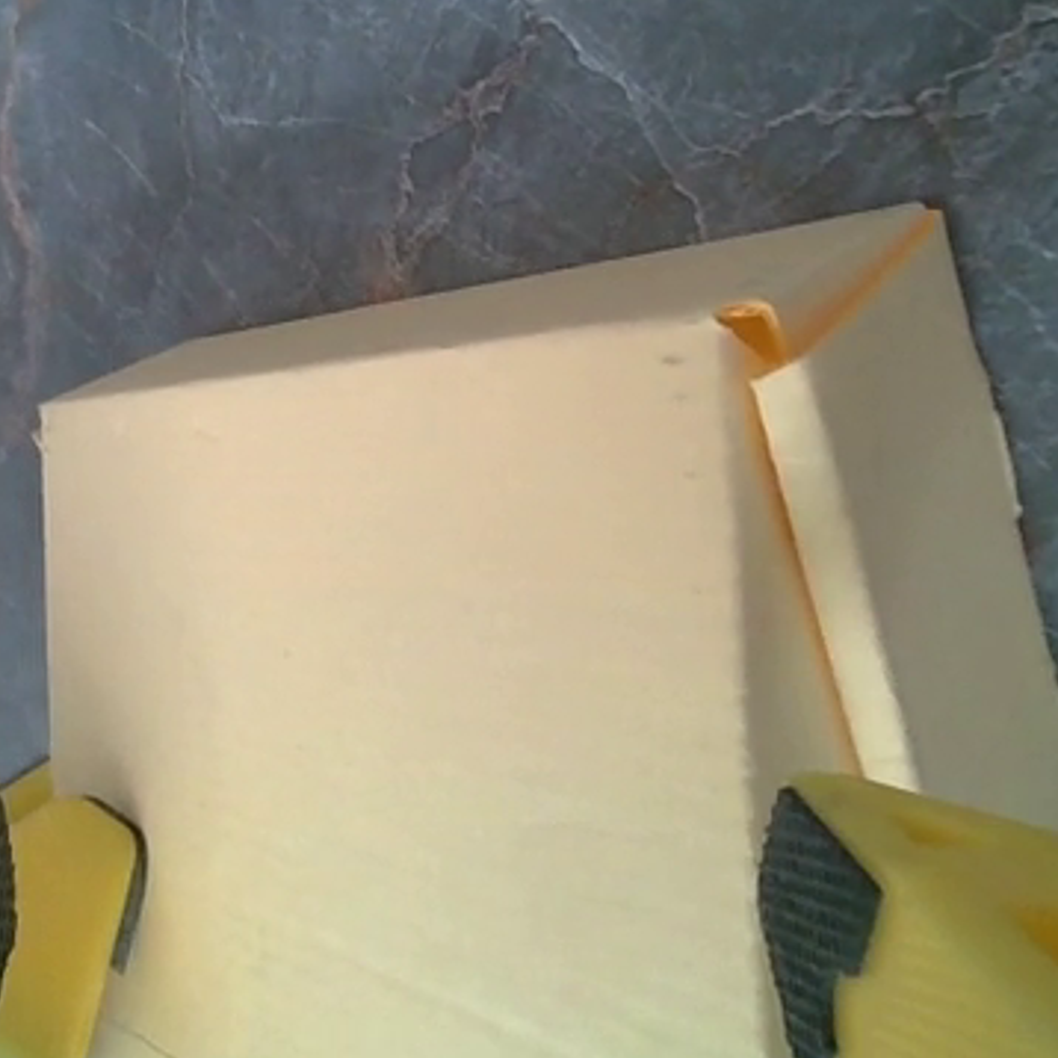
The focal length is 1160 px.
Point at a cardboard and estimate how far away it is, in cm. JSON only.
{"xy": [447, 592], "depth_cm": 13.4}
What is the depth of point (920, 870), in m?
0.072
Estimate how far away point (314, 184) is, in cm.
19.5
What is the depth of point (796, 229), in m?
0.137
